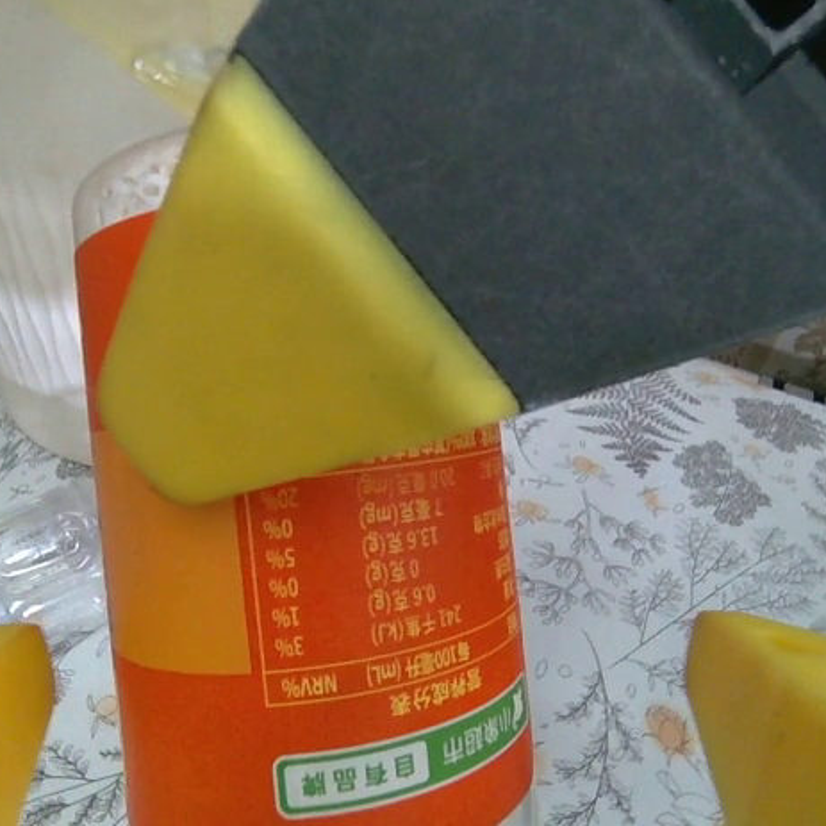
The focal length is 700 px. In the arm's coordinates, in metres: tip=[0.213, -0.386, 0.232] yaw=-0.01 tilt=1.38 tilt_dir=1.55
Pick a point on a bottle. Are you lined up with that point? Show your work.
Bottle: at (309, 648)
Where the gripper would land, going straight down: (363, 653)
Offset right in the image ≈ -0.007 m
Offset up in the image ≈ -0.011 m
Image right, in the arm's axes = (cos(yaw), sin(yaw)) = (cos(-0.01), sin(-0.01)) = (1.000, -0.010)
Image up, in the arm's axes = (-sin(yaw), cos(yaw)) = (0.010, 1.000)
Move = offset right × image right + offset up × image up = -0.007 × (1.000, -0.010) + (-0.011) × (0.010, 1.000) = (-0.007, -0.011) m
New position = tip + move = (0.213, -0.386) + (-0.007, -0.011) = (0.206, -0.397) m
Distance to move = √((-0.007)² + (-0.011)²) = 0.013 m
Lined up (within 0.02 m)? 0.013 < 0.02, so yes
